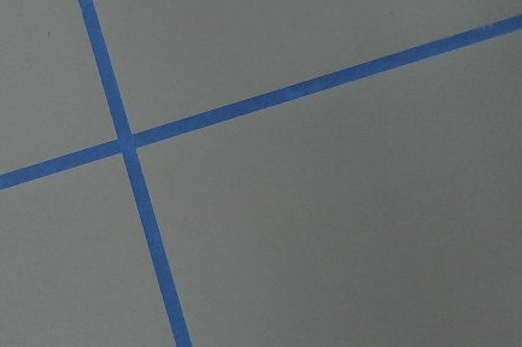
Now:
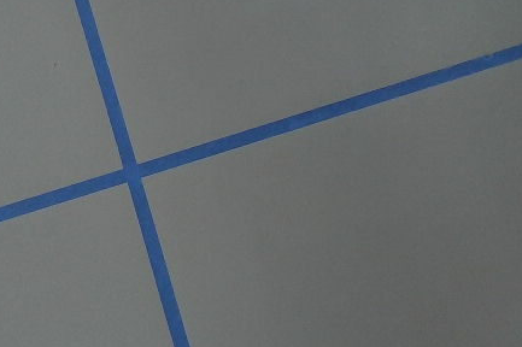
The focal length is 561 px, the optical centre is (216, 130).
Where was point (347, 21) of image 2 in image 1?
out of view
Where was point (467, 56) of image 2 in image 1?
[466, 26]
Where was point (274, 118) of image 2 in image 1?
[270, 88]
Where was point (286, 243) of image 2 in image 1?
[282, 215]
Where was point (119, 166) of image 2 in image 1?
[114, 137]
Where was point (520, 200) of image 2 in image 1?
[519, 172]
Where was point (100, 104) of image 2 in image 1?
[94, 73]
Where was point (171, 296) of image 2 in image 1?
[165, 268]
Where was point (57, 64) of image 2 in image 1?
[50, 33]
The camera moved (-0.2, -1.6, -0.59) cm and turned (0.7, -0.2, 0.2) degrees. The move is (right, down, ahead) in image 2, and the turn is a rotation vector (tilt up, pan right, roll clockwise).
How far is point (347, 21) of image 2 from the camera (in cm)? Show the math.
Same point in image 1: out of view, so can't triangulate
Depth by eye ≈ 40.9 cm
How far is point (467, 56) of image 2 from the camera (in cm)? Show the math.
Same point in image 1: (466, 26)
Lens distortion: small
Corrected for the turn = (466, 26) rotated by (-0.7, 0.2, -0.2) degrees = (467, 32)
Shift in y = 32 − 56 = -24 px
Pixels from centre = 32 − 130 = -98 px
Depth = (focal length × move down − pixels from centre × move ahead) / shift = (561 × (-1.6) − (-98) × (-0.59)) / (-24) = (-897.6 − 57.82) / (-24) = -955.42 / (-24) = 39.8 cm
